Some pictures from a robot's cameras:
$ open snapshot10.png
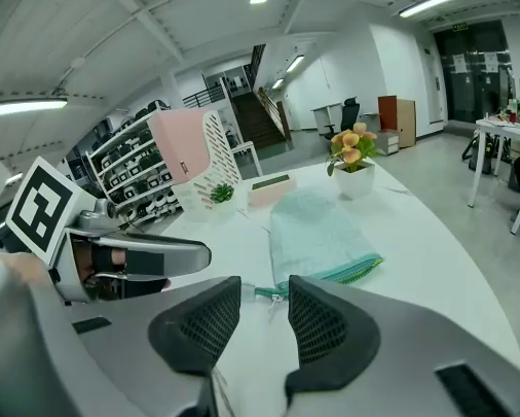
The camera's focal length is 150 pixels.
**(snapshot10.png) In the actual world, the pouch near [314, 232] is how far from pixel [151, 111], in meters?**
3.14

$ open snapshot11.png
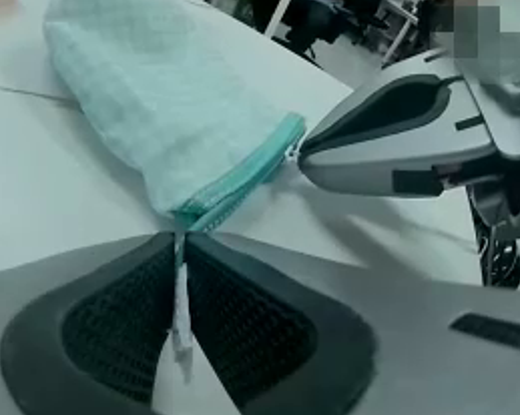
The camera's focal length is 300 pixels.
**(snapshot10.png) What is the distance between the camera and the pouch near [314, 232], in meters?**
0.23

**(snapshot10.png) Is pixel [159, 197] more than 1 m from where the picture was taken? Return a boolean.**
true

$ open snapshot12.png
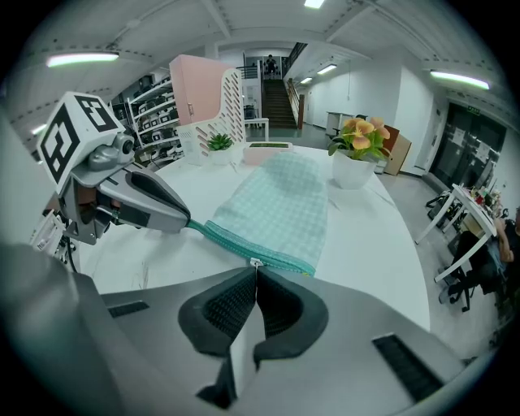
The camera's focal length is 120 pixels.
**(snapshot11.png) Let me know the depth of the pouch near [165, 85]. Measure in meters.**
0.16

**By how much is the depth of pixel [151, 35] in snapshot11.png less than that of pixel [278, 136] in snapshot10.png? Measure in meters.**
4.59

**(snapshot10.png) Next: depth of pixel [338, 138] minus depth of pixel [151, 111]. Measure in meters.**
-1.77

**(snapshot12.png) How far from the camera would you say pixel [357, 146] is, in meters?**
0.16

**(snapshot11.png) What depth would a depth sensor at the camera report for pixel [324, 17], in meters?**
1.72

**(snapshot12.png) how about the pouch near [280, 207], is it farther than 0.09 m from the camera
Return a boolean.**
true

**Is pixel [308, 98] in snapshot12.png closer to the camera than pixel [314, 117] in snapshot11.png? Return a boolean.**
false

